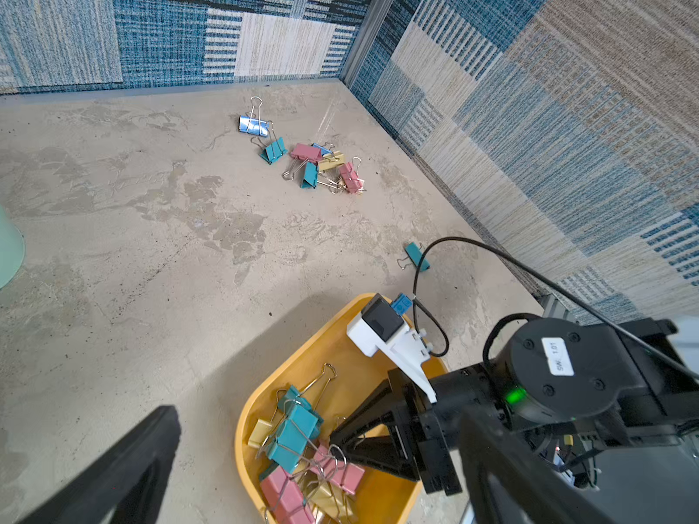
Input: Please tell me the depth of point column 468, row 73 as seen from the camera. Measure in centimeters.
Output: 63.1 centimeters or so.
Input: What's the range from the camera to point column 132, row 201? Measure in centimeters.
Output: Point column 132, row 201 sits about 33.7 centimeters away.
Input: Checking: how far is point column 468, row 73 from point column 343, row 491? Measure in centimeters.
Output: I'd say 72.0 centimeters.
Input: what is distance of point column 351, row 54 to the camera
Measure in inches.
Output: I'd estimate 29.5 inches.
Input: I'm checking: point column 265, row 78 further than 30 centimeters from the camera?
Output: Yes.
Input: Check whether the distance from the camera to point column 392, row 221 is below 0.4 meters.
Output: No.
